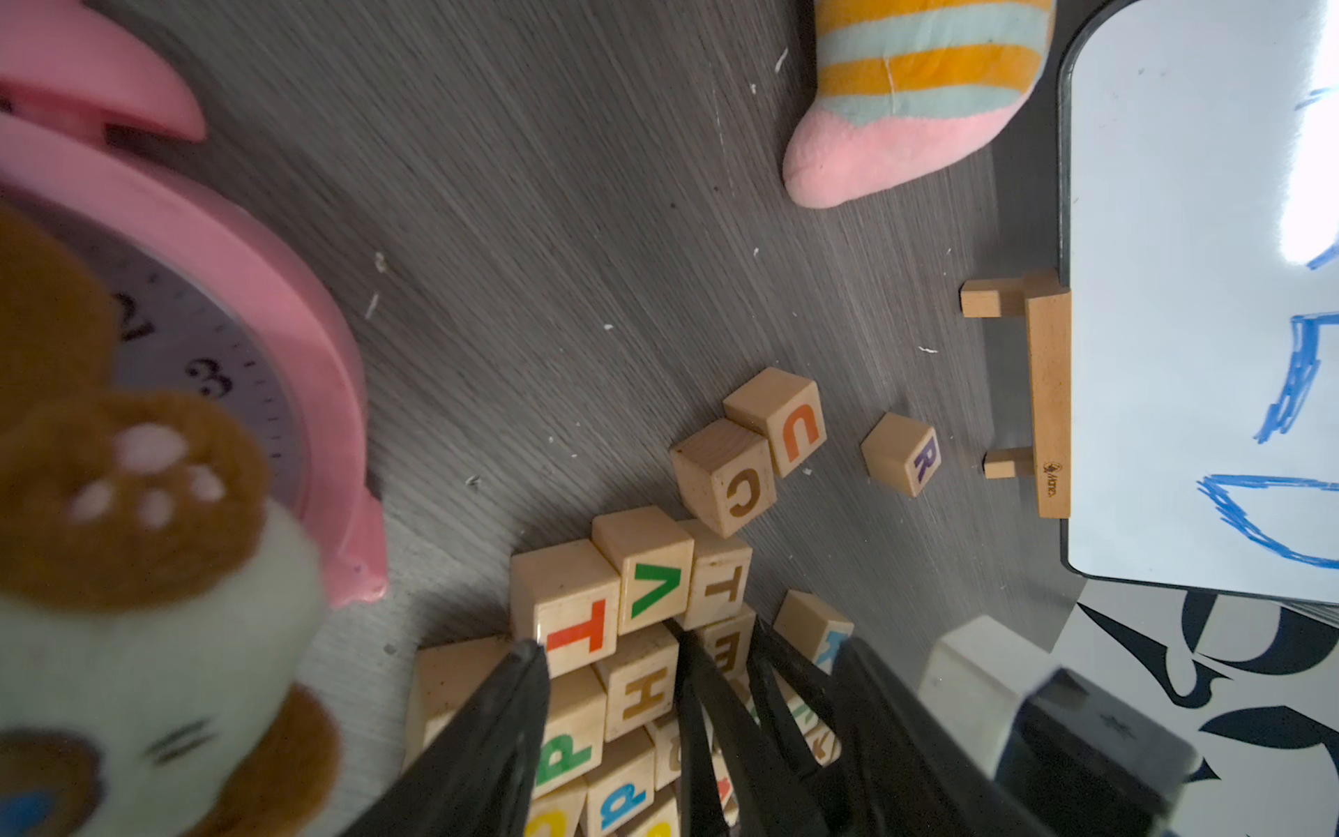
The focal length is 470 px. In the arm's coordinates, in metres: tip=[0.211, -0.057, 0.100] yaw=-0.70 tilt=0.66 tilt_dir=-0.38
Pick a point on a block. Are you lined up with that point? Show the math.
Block: at (774, 405)
Going straight down, the gripper lands at: (532, 500)
Gap right in the picture: about 0.090 m
Gap up in the picture: about 0.024 m
Picture right, in the arm's axes = (cos(yaw), sin(yaw)) = (cos(-0.70), sin(-0.70)) = (0.765, -0.644)
Picture up, in the arm's axes = (-sin(yaw), cos(yaw)) = (0.644, 0.765)
Move = gap right * picture right + gap up * picture up = 0.090 * (0.765, -0.644) + 0.024 * (0.644, 0.765) = (0.084, -0.040) m
Target = tip + move = (0.211, -0.057) + (0.084, -0.040) = (0.295, -0.097) m
Distance to move = sqrt(0.084^2 + (-0.040)^2) = 0.093 m
Lined up (within 0.02 m)? 0.093 >= 0.02, so no
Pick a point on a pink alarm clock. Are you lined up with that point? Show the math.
Pink alarm clock: at (234, 326)
Going straight down, the gripper lands at: (532, 500)
Gap right in the picture: about -0.062 m
Gap up in the picture: about 0.064 m
Picture right, in the arm's axes = (cos(yaw), sin(yaw)) = (cos(-0.70), sin(-0.70)) = (0.765, -0.644)
Picture up, in the arm's axes = (-sin(yaw), cos(yaw)) = (0.644, 0.765)
Move = gap right * picture right + gap up * picture up = -0.062 * (0.765, -0.644) + 0.064 * (0.644, 0.765) = (-0.006, 0.089) m
Target = tip + move = (0.211, -0.057) + (-0.006, 0.089) = (0.205, 0.032) m
Distance to move = sqrt((-0.006)^2 + 0.089^2) = 0.089 m
Lined up (within 0.02 m)? 0.089 >= 0.02, so no
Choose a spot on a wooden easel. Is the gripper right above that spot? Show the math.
Wooden easel: at (1034, 298)
Going straight down, the gripper lands at: (532, 500)
Gap right in the picture: about 0.262 m
Gap up in the picture: about 0.056 m
Picture right, in the arm's axes = (cos(yaw), sin(yaw)) = (cos(-0.70), sin(-0.70)) = (0.765, -0.644)
Picture up, in the arm's axes = (-sin(yaw), cos(yaw)) = (0.644, 0.765)
Move = gap right * picture right + gap up * picture up = 0.262 * (0.765, -0.644) + 0.056 * (0.644, 0.765) = (0.236, -0.126) m
Target = tip + move = (0.211, -0.057) + (0.236, -0.126) = (0.447, -0.183) m
Distance to move = sqrt(0.236^2 + (-0.126)^2) = 0.268 m
Lined up (within 0.02 m)? 0.268 >= 0.02, so no
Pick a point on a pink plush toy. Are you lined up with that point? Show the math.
Pink plush toy: at (927, 68)
Going straight down, the gripper lands at: (532, 500)
Gap right in the picture: about 0.107 m
Gap up in the picture: about 0.127 m
Picture right, in the arm's axes = (cos(yaw), sin(yaw)) = (cos(-0.70), sin(-0.70)) = (0.765, -0.644)
Picture up, in the arm's axes = (-sin(yaw), cos(yaw)) = (0.644, 0.765)
Move = gap right * picture right + gap up * picture up = 0.107 * (0.765, -0.644) + 0.127 * (0.644, 0.765) = (0.164, 0.028) m
Target = tip + move = (0.211, -0.057) + (0.164, 0.028) = (0.375, -0.029) m
Distance to move = sqrt(0.164^2 + 0.028^2) = 0.166 m
Lined up (within 0.02 m)? 0.166 >= 0.02, so no
